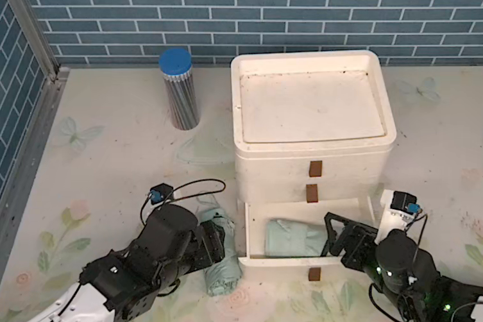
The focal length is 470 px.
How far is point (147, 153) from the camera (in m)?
1.068
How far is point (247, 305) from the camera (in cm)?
85.5
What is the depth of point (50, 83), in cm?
126.3
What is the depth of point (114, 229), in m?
0.962
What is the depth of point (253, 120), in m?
0.818
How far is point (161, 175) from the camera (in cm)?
103.8
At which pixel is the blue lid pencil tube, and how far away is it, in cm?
(175, 64), 96.1 cm
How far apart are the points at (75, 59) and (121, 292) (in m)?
0.830
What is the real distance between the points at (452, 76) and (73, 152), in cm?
95.9
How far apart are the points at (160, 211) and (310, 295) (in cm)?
37.5
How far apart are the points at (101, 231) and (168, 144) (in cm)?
23.6
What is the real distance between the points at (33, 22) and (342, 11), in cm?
74.5
